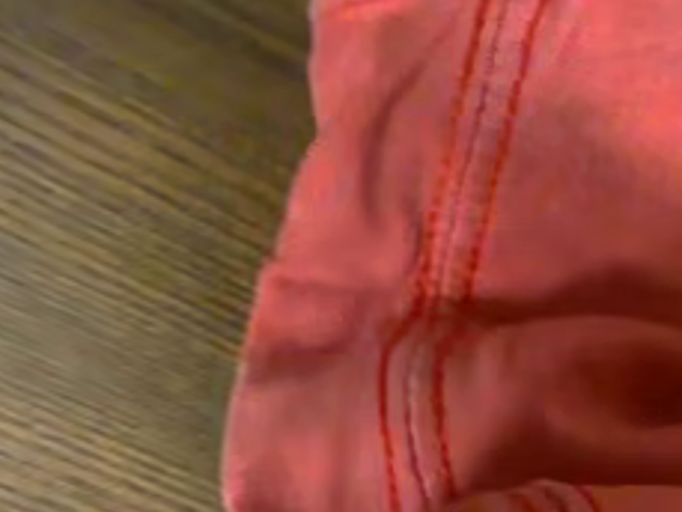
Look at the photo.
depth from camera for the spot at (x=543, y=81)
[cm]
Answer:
13.2 centimetres.
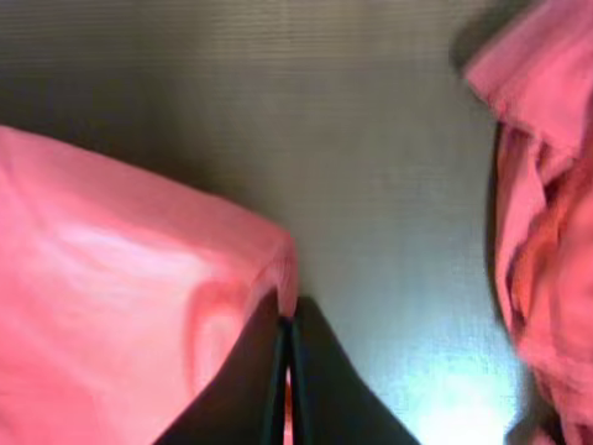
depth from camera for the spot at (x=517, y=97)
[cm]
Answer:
18.9 centimetres.
